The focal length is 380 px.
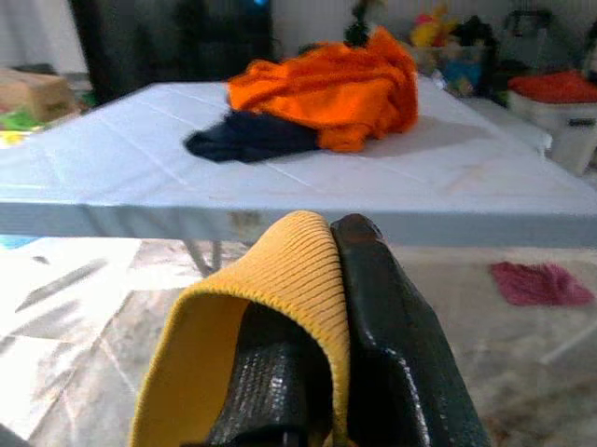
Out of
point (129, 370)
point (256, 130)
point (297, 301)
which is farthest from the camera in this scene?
point (129, 370)

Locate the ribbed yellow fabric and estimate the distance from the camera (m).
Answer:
(279, 279), 0.060 m

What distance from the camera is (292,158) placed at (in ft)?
1.538

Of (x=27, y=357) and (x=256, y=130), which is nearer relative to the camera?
(x=256, y=130)

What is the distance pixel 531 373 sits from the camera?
3.410ft

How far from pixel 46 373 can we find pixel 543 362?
1.407m

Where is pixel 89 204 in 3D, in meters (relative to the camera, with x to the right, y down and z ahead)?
(-0.201, -0.014, 0.364)

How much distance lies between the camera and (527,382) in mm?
1015

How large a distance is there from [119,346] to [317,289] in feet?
4.193

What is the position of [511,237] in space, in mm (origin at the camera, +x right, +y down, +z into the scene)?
(212, 18, 376)

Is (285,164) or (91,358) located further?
(91,358)

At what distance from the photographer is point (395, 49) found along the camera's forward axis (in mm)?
527

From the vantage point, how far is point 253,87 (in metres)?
0.560

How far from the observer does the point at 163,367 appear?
0.070m

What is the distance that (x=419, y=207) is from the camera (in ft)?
1.195

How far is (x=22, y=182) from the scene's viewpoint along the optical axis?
1.317 feet

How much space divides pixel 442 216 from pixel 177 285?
1.205 metres

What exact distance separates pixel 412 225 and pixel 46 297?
4.731 feet
